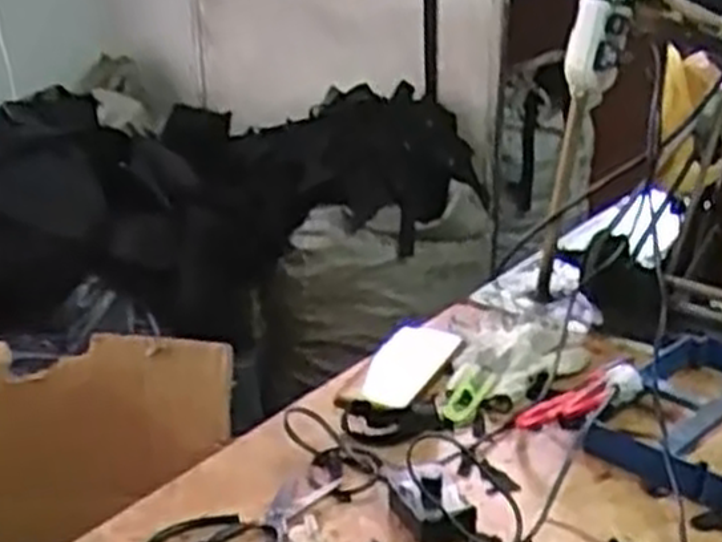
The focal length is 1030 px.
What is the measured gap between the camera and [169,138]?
198.3cm

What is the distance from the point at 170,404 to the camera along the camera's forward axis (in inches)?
52.17

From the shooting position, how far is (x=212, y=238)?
1574 mm

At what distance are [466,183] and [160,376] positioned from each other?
0.69 meters

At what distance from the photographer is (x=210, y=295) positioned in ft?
5.31

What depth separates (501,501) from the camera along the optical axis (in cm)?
80.3

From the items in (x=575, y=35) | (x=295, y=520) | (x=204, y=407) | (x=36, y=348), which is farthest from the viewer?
(x=36, y=348)

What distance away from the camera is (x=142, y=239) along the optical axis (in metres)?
1.54

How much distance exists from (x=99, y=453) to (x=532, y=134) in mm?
1326

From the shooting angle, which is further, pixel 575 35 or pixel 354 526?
pixel 575 35

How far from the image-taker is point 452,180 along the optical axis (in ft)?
5.73

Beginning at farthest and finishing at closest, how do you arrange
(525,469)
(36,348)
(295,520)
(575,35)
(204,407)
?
1. (36,348)
2. (204,407)
3. (575,35)
4. (525,469)
5. (295,520)

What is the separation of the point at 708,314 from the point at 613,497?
0.33 metres

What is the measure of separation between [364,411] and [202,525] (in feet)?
0.66

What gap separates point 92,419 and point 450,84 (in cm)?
88.4

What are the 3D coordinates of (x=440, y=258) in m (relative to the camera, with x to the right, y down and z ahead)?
(0.134, -0.021, 1.720)

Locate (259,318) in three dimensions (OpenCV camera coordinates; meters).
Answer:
(-0.173, 0.082, 1.779)

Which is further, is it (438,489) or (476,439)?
(476,439)

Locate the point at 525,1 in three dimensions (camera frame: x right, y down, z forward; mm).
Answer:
(354, -576, 2219)

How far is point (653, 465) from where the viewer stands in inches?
32.38

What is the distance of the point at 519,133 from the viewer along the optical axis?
2308 millimetres

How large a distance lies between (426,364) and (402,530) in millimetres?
294

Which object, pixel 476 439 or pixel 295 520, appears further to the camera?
pixel 476 439
